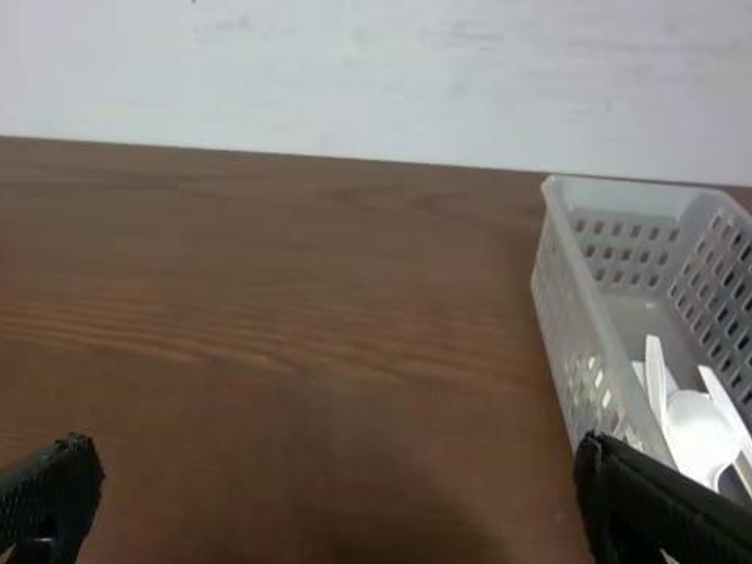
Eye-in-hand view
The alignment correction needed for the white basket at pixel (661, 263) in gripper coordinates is 25.1 centimeters right and 8.4 centimeters down.
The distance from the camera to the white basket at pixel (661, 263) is 38.4 centimeters.
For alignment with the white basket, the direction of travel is right.
